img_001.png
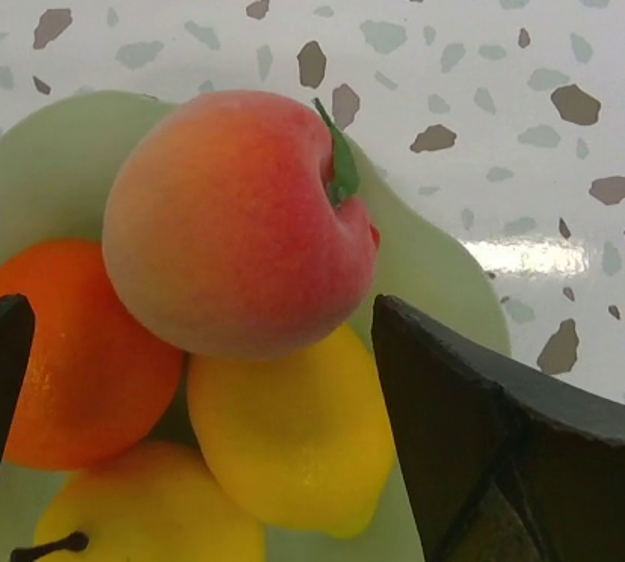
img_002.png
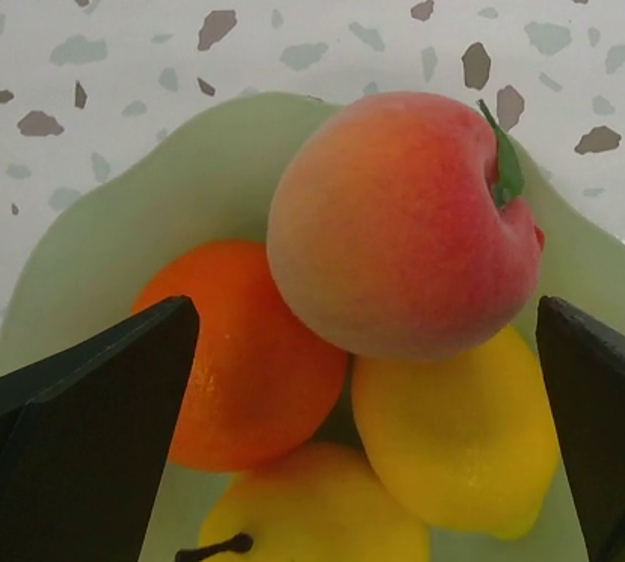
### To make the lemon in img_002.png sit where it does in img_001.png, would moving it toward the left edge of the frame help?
yes

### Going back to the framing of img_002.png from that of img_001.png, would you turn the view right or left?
left

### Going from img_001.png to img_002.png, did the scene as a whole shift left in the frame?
no

